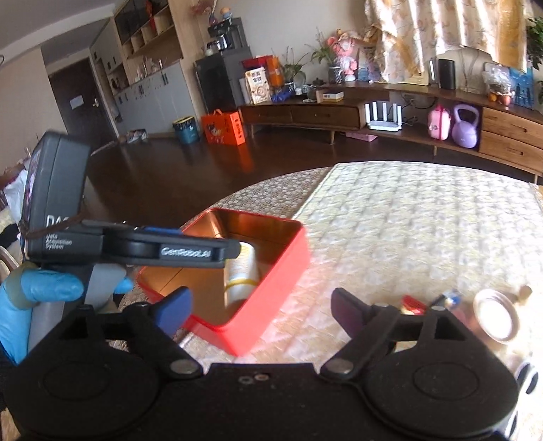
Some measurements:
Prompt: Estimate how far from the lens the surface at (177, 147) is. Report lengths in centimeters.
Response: around 286.8 centimeters

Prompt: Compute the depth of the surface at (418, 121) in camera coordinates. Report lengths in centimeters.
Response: around 161.2 centimeters

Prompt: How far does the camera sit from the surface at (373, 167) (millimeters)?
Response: around 555 millimeters

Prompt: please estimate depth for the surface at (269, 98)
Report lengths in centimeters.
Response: around 219.5 centimeters

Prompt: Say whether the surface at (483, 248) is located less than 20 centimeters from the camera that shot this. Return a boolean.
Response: false

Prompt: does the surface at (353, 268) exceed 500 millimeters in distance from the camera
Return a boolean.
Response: false

